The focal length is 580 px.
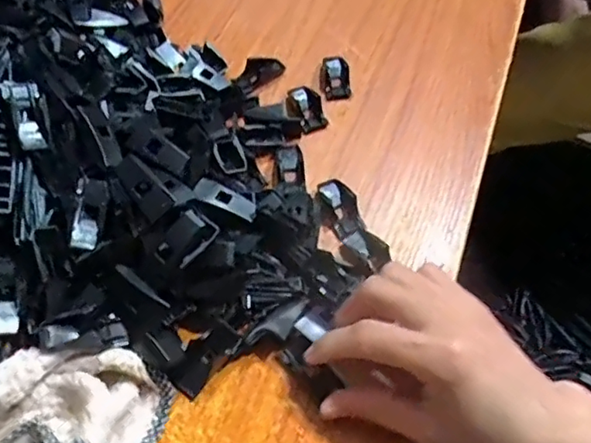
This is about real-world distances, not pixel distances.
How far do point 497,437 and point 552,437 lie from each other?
25 millimetres

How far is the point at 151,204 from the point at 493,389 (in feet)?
0.629

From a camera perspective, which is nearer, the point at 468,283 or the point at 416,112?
the point at 416,112

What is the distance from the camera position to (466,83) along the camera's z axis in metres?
0.440

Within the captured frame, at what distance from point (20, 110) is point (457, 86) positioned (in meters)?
0.298

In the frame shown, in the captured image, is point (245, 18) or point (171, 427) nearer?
point (171, 427)

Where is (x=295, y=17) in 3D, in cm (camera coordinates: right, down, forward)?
(0.0, -17.0, 48.7)

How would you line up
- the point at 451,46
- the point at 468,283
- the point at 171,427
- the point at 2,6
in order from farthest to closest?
the point at 468,283 → the point at 451,46 → the point at 2,6 → the point at 171,427

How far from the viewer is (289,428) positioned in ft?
0.974

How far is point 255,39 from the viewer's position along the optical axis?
473mm

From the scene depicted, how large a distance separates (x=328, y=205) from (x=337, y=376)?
0.111 meters

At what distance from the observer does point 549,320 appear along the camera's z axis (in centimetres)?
78.0

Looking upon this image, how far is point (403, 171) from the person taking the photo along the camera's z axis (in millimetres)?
390

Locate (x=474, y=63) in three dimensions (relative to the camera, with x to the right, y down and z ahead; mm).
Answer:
(139, -123, 453)

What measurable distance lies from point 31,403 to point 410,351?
0.184 metres

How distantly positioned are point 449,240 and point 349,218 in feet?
0.205

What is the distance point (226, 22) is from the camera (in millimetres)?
485

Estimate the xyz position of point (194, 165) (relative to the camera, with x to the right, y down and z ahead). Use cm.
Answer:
(-5.9, -3.3, 34.2)

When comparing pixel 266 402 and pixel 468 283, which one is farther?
pixel 468 283

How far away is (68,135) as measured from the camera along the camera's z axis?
328 millimetres

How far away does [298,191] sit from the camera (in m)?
0.379

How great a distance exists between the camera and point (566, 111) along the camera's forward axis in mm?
709

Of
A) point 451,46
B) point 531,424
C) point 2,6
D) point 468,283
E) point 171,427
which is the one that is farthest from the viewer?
point 468,283
